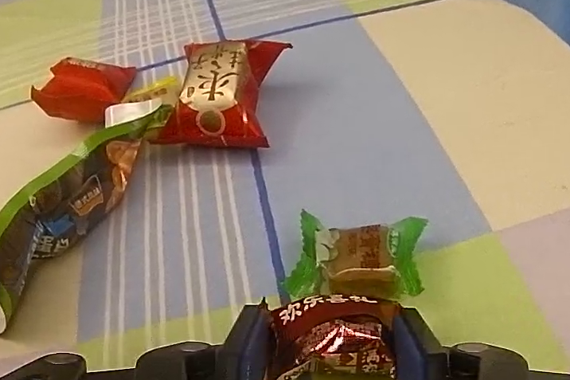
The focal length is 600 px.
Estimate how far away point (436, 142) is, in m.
0.245
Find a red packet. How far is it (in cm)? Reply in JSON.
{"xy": [213, 111], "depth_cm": 24.0}
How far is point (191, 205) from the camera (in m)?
0.229
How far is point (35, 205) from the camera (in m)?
0.193
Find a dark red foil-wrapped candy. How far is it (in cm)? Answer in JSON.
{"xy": [337, 334], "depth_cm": 13.9}
